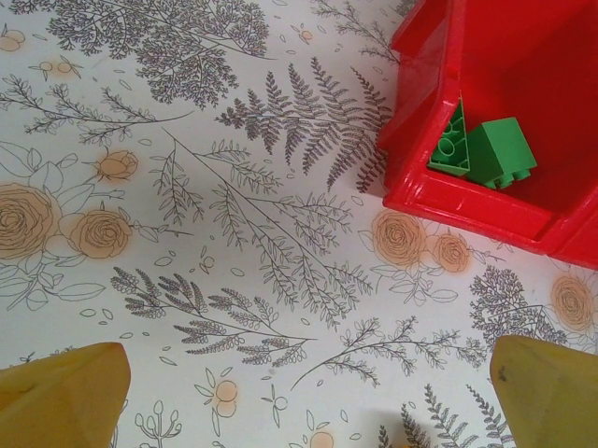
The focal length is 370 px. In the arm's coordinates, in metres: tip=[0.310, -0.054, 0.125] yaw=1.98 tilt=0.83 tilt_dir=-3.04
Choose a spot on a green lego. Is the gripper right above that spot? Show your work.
Green lego: at (501, 158)
Going straight down, the gripper lands at: (245, 354)
Error right in the picture: about 0.160 m
Error up in the picture: about 0.119 m
Picture right, in the arm's axes = (cos(yaw), sin(yaw)) = (cos(1.98), sin(1.98)) = (-0.398, 0.917)
Picture up, in the arm's axes = (-sin(yaw), cos(yaw)) = (-0.917, -0.398)
Move = error right * picture right + error up * picture up = 0.160 * (-0.398, 0.917) + 0.119 * (-0.917, -0.398) = (-0.173, 0.099) m
Goal = tip + move = (0.310, -0.054) + (-0.173, 0.099) = (0.137, 0.045) m
Length of the move = sqrt((-0.173)^2 + 0.099^2) = 0.199 m
Lined up (within 0.02 m)? 0.199 >= 0.02, so no
